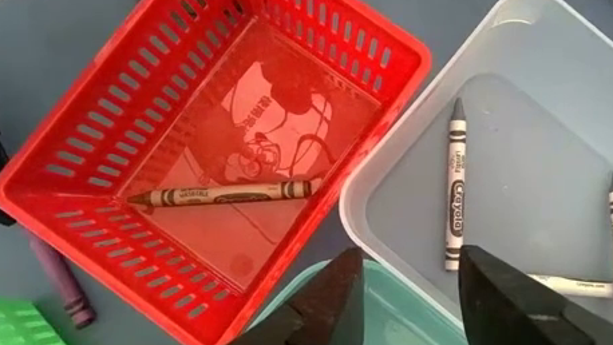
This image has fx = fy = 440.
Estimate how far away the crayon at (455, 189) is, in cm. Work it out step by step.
Real span ≈ 8.9 cm
Opposite edges: (453, 270), (458, 98)
Apparent span = sqrt((458 - 453)^2 + (270 - 98)^2) = 172 px
Distance = focal length * real span / apparent span = 440 * 8.9 / 172 = 22.8 cm
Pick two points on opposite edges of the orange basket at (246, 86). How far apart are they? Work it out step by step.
Real span ≈ 11.3 cm
Opposite edges: (104, 47), (327, 212)
Apparent span = sqrt((327 - 104)^2 + (212 - 47)^2) = 277 px
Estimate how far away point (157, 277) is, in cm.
18.5
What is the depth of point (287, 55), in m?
0.23
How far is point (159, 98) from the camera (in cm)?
21.1
